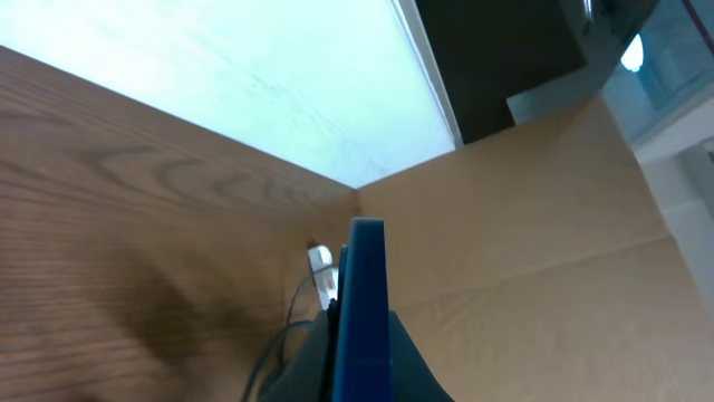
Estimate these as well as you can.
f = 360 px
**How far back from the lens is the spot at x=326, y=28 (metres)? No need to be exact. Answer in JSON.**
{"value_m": 0.46}

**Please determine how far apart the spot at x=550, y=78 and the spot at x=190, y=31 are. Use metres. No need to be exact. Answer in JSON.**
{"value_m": 0.95}

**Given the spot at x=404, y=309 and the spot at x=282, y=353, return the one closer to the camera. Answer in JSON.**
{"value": "spot at x=282, y=353"}

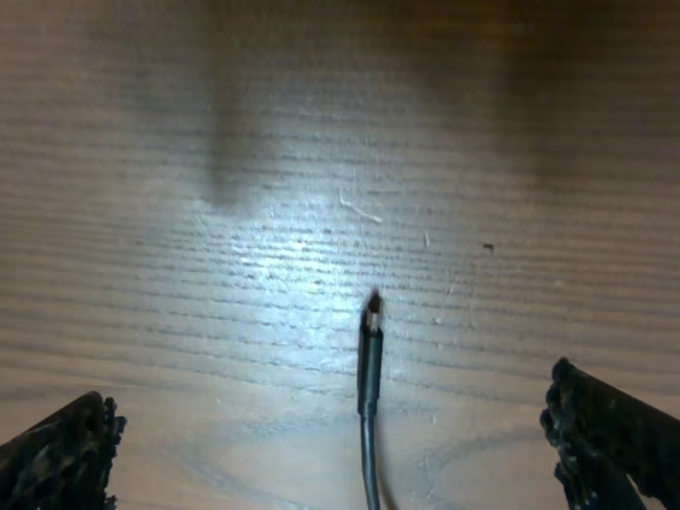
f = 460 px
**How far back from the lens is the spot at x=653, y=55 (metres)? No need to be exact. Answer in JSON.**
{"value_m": 0.12}

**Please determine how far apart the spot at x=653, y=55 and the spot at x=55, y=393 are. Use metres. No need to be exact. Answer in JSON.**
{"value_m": 0.22}

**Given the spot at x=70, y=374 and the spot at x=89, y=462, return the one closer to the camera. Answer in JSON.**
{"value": "spot at x=89, y=462"}

